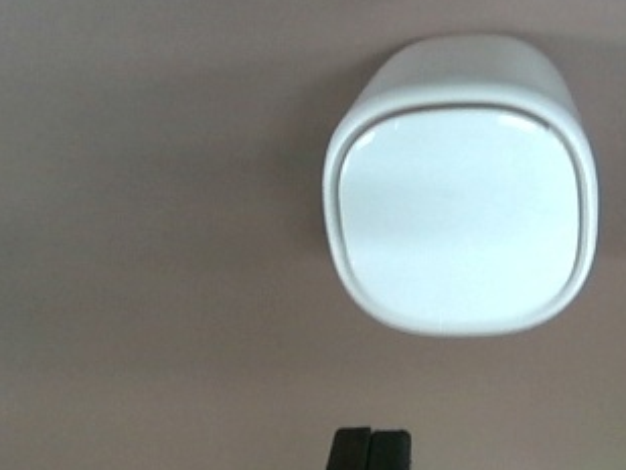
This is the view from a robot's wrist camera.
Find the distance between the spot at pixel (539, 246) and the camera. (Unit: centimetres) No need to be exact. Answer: Approximately 37 cm.
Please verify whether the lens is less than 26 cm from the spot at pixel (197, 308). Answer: no
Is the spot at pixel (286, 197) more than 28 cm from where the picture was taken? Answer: yes
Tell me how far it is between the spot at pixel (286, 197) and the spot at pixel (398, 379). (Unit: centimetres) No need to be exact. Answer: About 17 cm, straight-line.
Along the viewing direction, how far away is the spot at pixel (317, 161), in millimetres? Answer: Approximately 523 mm.
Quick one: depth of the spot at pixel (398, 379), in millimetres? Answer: That's 595 mm.
